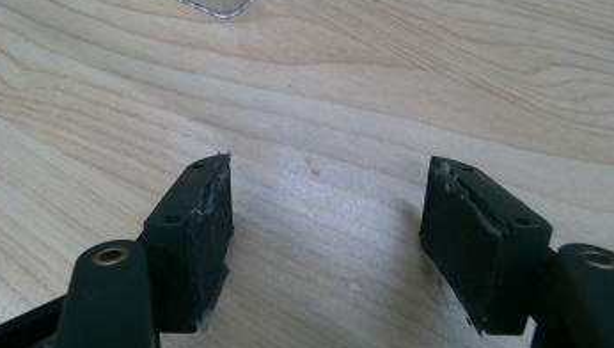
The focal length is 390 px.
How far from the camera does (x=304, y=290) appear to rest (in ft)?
0.330

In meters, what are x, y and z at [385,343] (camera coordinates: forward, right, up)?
(0.095, 0.019, -0.042)

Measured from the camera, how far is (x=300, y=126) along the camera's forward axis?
12.3 cm

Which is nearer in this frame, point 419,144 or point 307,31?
point 419,144

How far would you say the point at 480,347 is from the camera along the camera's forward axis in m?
0.096

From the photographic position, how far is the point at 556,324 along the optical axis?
0.209ft

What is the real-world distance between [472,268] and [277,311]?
0.159ft

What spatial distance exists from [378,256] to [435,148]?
1.57 inches

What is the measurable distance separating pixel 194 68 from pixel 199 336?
0.087 m

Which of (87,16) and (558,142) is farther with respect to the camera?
(87,16)

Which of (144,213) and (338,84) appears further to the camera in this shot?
(338,84)

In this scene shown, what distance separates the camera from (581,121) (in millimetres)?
127

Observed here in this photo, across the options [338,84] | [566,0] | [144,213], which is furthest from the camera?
[566,0]

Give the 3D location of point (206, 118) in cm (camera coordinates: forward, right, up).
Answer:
(12.4, -3.2, 1.8)

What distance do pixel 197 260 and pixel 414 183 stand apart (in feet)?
0.231

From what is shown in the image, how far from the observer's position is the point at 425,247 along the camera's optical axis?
0.347 feet

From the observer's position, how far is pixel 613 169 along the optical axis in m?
0.119

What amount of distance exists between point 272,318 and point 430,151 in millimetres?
68

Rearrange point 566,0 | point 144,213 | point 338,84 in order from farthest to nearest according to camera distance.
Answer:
1. point 566,0
2. point 338,84
3. point 144,213

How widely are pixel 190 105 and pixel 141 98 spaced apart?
0.68 inches

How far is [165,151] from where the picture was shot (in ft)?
0.386

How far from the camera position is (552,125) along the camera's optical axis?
0.412 ft

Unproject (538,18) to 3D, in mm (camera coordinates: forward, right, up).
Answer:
(148, 88, 59)
